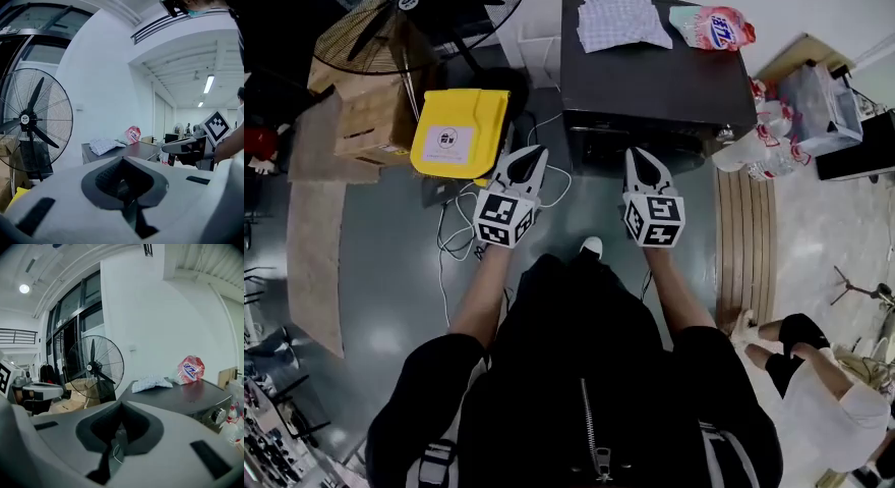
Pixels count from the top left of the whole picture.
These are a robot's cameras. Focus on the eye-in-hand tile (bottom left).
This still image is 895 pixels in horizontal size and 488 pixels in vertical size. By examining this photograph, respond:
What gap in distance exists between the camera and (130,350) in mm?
1005

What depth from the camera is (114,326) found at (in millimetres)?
1040

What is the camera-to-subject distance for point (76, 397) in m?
1.185

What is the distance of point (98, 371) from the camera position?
0.842 metres

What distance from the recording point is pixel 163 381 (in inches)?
18.16

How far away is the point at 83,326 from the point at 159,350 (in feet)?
6.590

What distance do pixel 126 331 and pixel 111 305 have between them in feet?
1.928

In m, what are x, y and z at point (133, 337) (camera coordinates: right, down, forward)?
(0.166, -0.408, 0.971)

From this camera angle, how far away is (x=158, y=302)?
31.14 inches

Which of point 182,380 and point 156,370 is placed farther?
point 156,370

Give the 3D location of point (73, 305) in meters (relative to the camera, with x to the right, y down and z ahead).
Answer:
(-1.742, -2.200, 1.827)

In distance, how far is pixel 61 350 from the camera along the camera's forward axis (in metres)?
1.941

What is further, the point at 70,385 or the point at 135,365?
the point at 70,385

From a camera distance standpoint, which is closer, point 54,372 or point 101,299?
point 101,299

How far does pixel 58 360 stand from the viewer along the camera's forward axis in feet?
6.900

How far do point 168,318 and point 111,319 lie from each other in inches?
33.69

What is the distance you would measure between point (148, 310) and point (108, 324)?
64.7 centimetres

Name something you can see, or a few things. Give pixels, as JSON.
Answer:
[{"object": "knob", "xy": [217, 415]}]
